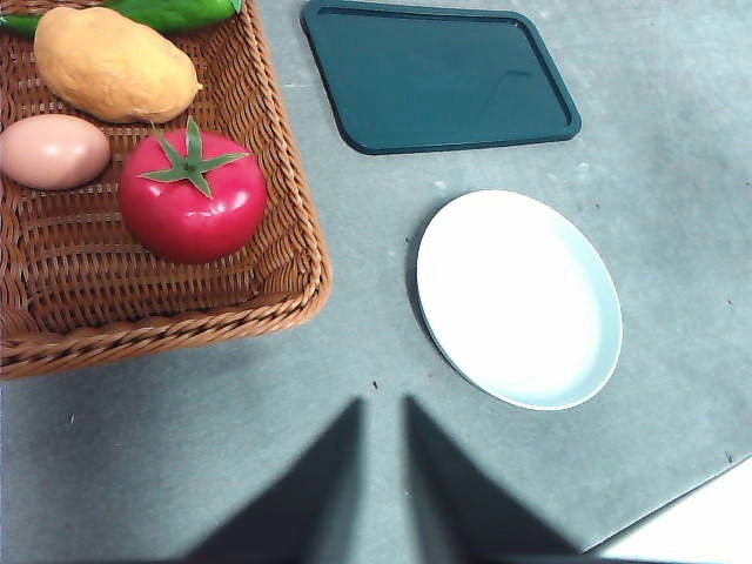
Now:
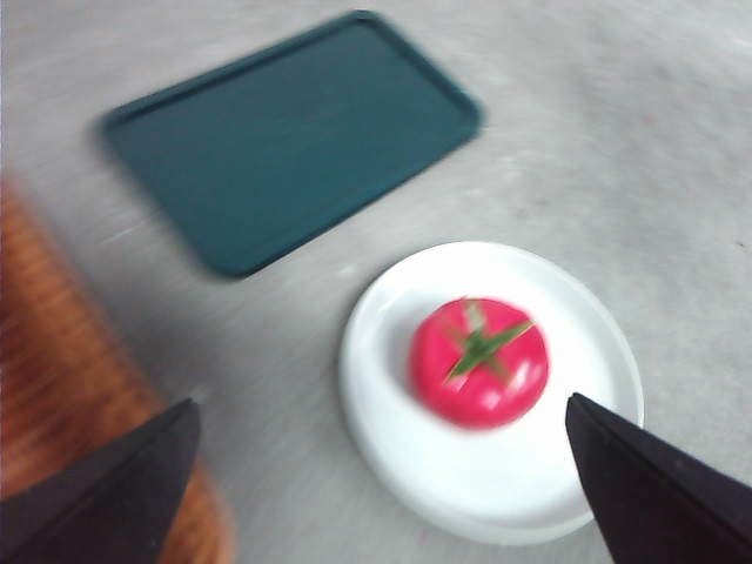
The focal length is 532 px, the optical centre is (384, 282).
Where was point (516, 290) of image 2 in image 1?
[556, 252]
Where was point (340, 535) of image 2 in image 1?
[378, 342]
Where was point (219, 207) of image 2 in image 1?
[369, 99]
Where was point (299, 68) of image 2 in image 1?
[457, 33]
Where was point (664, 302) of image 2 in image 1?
[658, 312]
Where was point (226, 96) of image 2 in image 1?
[399, 28]
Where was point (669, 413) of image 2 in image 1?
[631, 383]
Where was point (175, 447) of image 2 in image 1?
on the gripper
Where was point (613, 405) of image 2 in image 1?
[595, 356]
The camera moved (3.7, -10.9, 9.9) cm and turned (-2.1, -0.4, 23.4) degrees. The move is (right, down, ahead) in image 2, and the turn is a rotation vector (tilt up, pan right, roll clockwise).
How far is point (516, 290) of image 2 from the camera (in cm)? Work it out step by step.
In image 1: (556, 252)
Lens distortion: small
With the camera's turn undone = (556, 252) rotated by (2.1, 0.4, -23.4) degrees = (531, 166)
Disparity in y = 166 - 290 = -124 px
Pixels from centre = 166 - 282 = -116 px
Depth = (focal length · move down - pixels from centre · move ahead) / disparity = (532 · (-10.9) - (-116) · 9.9) / (-124) = (-5798.8 - (-1148.4)) / (-124) = -4650.4 / (-124) = 37.5 cm
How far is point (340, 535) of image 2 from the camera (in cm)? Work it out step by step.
In image 1: (378, 342)
Lens distortion: small
With the camera's turn undone = (378, 342) rotated by (2.1, 0.4, -23.4) degrees = (402, 320)
Disparity in y = 320 - 535 = -215 px
Pixels from centre = 320 - 282 = 38 px
Depth = (focal length · move down - pixels from centre · move ahead) / disparity = (532 · (-10.9) - 38 · 9.9) / (-215) = (-5798.8 - 376.2) / (-215) = -6175 / (-215) = 28.7 cm
